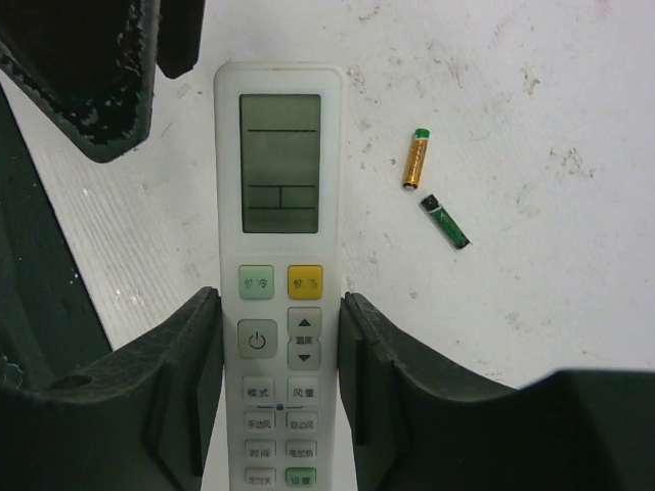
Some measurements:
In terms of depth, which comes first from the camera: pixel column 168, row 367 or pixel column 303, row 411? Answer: pixel column 168, row 367
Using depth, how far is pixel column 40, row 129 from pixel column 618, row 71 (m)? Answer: roughly 0.429 m
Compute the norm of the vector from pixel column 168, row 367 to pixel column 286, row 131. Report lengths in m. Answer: roughly 0.066 m
